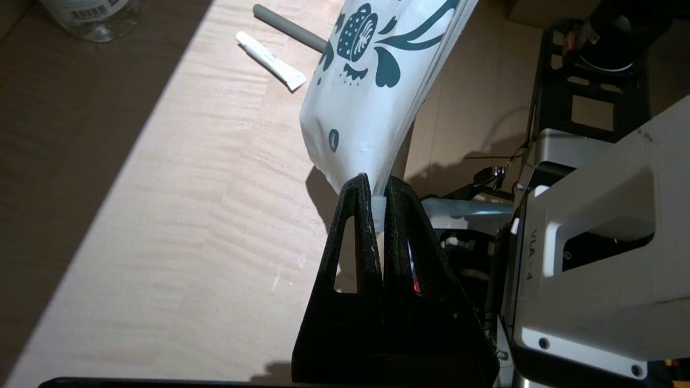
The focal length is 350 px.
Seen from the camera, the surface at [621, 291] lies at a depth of 24.9 cm.
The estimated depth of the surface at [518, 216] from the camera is 45.3 cm.
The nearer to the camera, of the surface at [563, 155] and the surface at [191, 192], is the surface at [191, 192].
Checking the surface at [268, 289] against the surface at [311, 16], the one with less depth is the surface at [268, 289].
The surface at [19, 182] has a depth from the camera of 25.3 cm.
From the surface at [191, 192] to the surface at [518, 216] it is 39.0 cm.
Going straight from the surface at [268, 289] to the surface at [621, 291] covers 25.1 cm.
